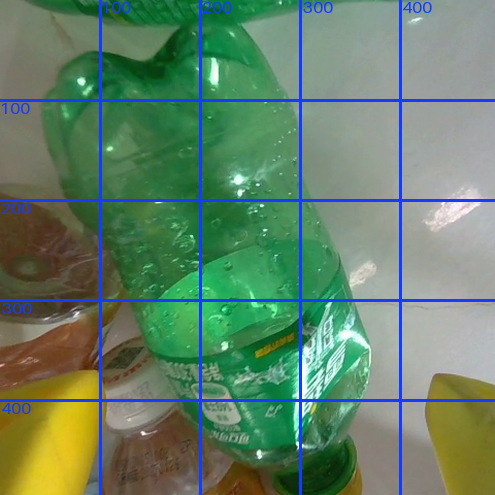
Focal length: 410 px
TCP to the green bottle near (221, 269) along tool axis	1.9 cm
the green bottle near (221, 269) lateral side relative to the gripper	left
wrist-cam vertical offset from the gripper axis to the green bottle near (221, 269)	up 2.2 cm
